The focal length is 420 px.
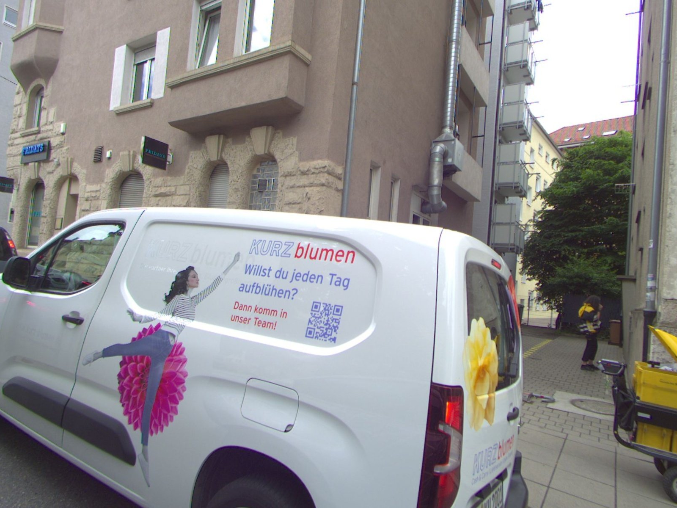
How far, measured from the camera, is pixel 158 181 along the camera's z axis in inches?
419

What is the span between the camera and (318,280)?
5.63 feet

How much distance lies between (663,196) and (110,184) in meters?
12.5

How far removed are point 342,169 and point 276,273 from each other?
6272 mm

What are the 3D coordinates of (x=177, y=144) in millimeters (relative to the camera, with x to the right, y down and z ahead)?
(-3922, -2541, 10381)

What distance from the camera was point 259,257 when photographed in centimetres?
207

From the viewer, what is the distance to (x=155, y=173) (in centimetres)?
1075

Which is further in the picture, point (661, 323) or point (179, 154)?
point (179, 154)

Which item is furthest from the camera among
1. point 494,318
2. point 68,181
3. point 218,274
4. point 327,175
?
point 68,181

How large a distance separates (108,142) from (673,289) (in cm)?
1329

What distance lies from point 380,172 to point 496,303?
754 centimetres

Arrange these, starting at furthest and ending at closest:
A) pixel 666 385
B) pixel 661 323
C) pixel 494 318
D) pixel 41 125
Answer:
pixel 41 125, pixel 661 323, pixel 666 385, pixel 494 318

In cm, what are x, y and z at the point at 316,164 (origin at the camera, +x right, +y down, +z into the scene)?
(-40, -158, 775)

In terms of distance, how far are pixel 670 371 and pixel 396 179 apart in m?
7.09

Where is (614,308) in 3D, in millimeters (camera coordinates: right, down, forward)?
(11632, 2225, 17155)

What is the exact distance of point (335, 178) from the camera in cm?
787

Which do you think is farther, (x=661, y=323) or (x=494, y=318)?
(x=661, y=323)

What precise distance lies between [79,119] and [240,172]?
7.59 m

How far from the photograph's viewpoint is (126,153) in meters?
11.4

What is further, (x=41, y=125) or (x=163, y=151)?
(x=41, y=125)

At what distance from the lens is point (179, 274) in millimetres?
2297

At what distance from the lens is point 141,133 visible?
37.0 feet

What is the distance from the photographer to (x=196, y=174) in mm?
9869
